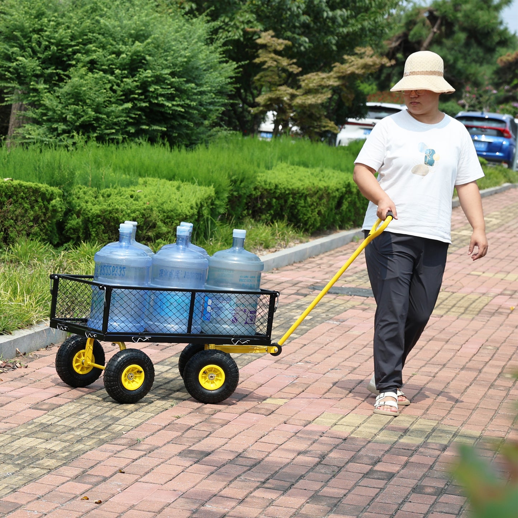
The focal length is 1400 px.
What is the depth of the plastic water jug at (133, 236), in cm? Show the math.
Edge pixels: (129, 221), (150, 257)
Actual size ≈ 25.1 cm
Apparent size = √((150 − 129)² + (257 − 221)²) = 42 px
Distance = focal length × actual size ÷ apparent size = 1400 × 25.1 ÷ 42 = 836.7 cm
